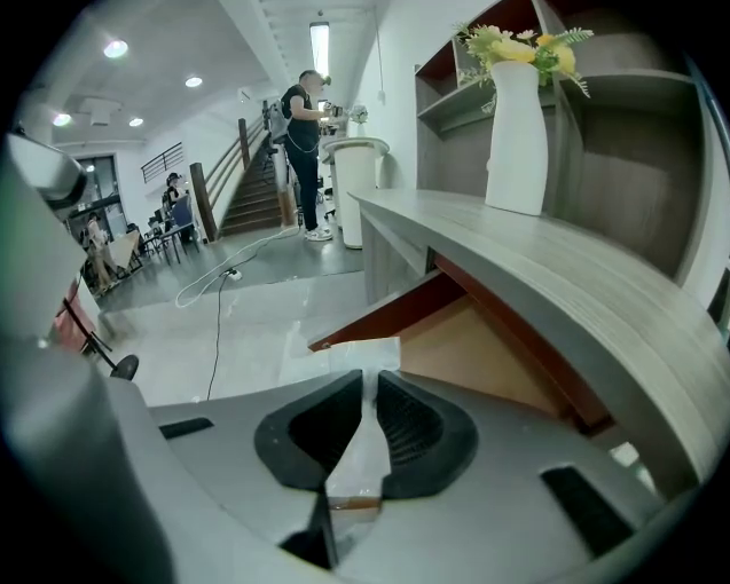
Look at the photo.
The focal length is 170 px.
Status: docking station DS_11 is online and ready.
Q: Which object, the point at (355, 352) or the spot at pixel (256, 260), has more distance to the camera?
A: the spot at pixel (256, 260)
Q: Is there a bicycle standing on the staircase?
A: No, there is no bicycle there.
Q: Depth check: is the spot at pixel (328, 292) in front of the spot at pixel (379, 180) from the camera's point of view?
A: yes
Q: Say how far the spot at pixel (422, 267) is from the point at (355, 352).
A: roughly 14.4 cm
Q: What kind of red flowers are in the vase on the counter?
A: The flowers are yellow, not red.
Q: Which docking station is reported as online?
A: Docking station DS_11.
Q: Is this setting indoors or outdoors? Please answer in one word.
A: Indoors
